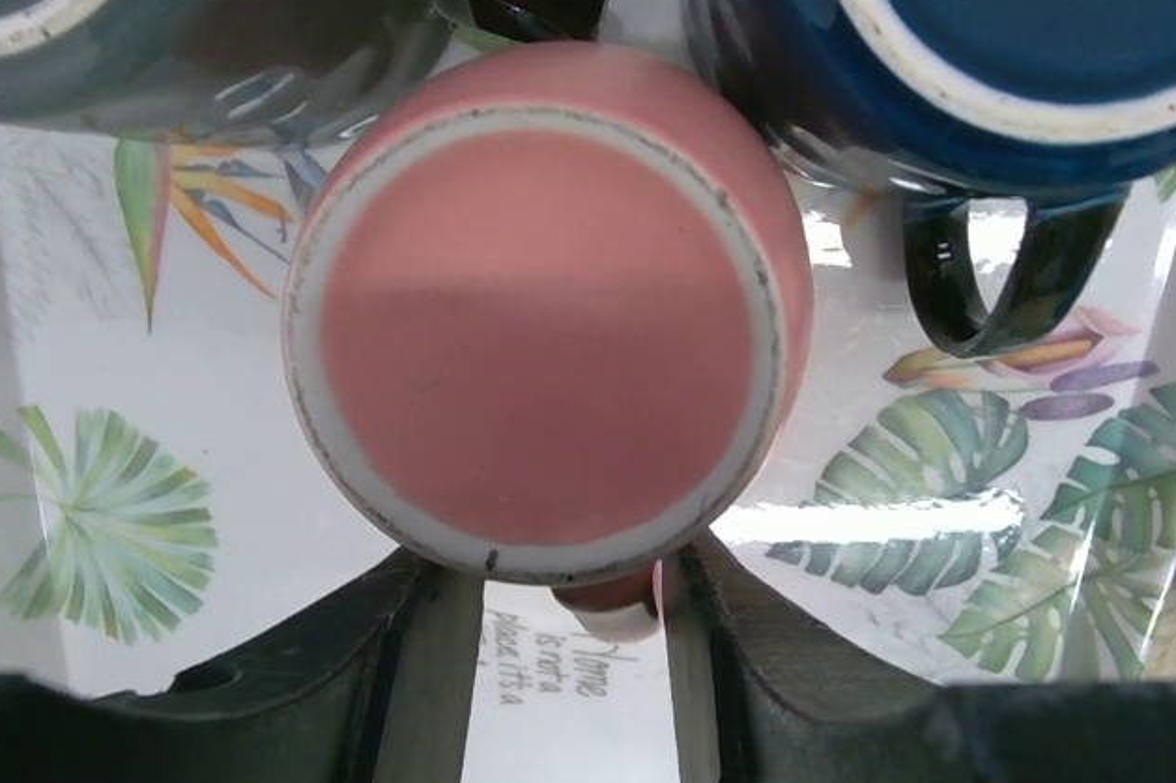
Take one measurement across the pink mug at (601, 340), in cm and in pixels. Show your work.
Actual size: about 5.6 cm
Endpoints: (326, 183), (773, 438)
Apparent size = sqrt((773 - 326)^2 + (438 - 183)^2) = 515 px
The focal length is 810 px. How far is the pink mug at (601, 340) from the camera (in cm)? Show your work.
Depth = focal length * actual size / apparent size = 810 * 5.6 / 515 = 8.8 cm
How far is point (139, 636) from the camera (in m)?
0.23
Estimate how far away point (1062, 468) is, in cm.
20.1
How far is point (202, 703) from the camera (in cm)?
6.2
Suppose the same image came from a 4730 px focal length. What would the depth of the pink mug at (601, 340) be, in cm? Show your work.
Depth = focal length * actual size / apparent size = 4730 * 5.6 / 515 = 51.4 cm
